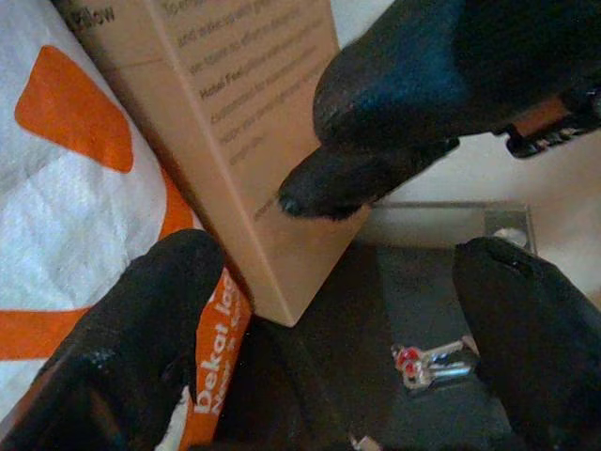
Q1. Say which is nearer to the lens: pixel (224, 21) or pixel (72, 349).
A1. Pixel (72, 349)

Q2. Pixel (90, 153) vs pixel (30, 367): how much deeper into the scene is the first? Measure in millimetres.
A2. 30 millimeters

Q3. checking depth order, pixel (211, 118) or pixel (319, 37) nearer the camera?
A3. Pixel (211, 118)

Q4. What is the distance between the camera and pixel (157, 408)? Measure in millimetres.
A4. 67 millimeters

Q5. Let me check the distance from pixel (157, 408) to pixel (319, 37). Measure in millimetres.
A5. 314 millimeters

